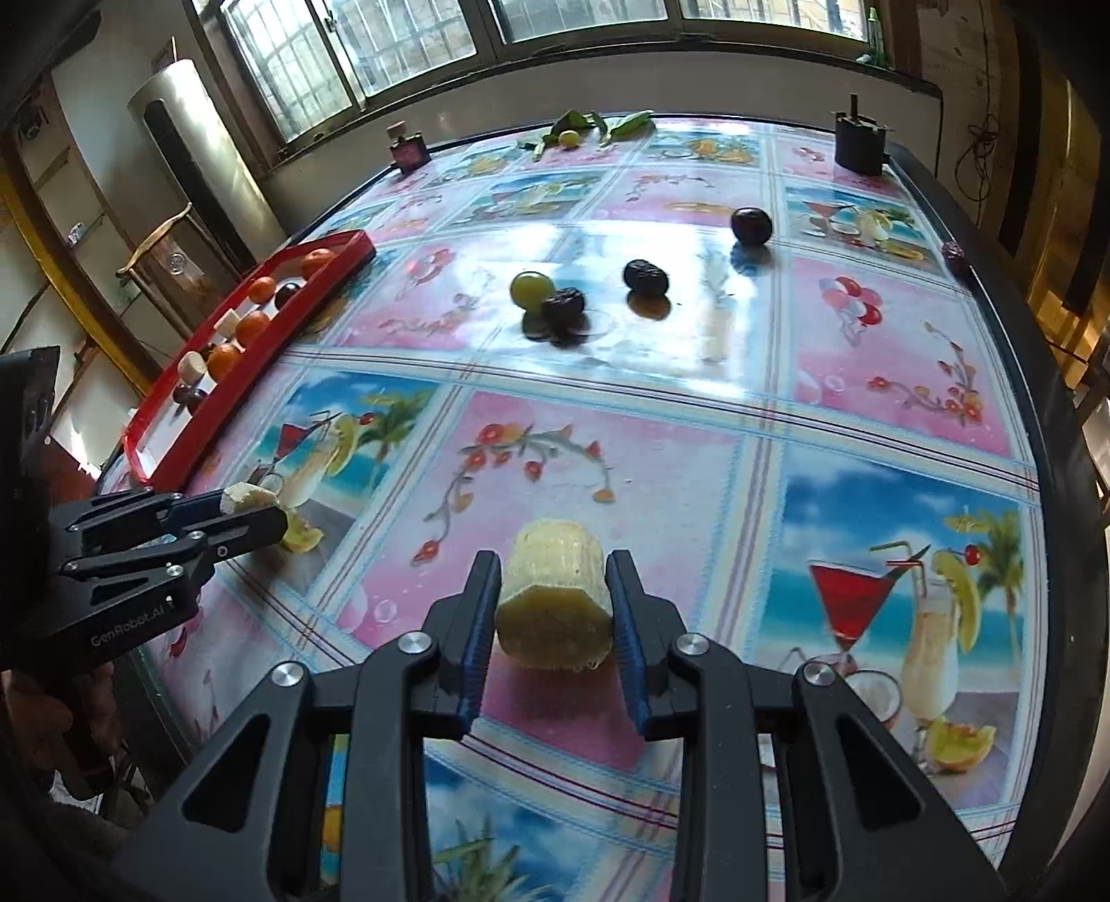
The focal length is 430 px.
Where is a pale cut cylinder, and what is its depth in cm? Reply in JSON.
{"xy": [556, 606], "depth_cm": 9.4}
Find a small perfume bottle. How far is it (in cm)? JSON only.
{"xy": [410, 151], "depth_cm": 54.2}
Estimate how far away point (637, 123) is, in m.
0.411
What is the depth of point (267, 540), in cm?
16.1
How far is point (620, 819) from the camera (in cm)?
8.8
